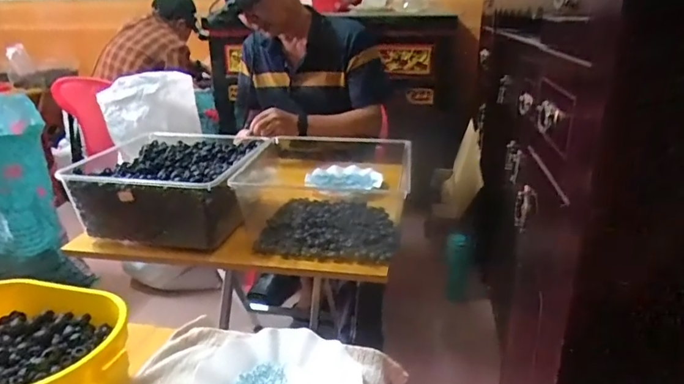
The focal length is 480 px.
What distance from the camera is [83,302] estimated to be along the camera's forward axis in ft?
1.83

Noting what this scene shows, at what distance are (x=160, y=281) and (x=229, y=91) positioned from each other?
812mm

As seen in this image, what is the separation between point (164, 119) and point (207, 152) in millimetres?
545

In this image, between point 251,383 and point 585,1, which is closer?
point 251,383

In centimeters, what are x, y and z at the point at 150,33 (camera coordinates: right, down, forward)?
(-84.1, -69.6, 210.9)

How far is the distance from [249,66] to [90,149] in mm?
1081

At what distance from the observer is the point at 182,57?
2310 mm

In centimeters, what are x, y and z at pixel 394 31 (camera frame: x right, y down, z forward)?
(17.9, -55.0, 164.9)

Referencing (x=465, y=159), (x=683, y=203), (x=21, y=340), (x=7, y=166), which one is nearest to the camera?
(x=21, y=340)

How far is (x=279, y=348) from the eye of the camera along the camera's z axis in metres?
0.59

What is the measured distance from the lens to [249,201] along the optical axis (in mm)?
1056

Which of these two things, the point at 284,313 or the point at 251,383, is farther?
the point at 284,313

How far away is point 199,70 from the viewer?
2.51 metres

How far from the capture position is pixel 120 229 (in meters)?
0.87

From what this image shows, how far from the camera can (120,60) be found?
2.06 metres

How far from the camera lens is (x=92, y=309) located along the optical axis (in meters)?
0.55

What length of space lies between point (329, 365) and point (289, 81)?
112.0 centimetres

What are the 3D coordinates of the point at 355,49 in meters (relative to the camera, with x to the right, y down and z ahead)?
(0.045, -0.485, 1.634)

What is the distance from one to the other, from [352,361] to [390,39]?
1357 millimetres

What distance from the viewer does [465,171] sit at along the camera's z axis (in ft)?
5.71

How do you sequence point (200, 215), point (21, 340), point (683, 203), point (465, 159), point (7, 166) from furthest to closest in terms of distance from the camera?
point (465, 159) > point (7, 166) > point (200, 215) > point (683, 203) > point (21, 340)

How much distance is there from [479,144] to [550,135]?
951 mm

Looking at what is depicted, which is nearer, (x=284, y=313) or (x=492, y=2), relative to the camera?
(x=284, y=313)
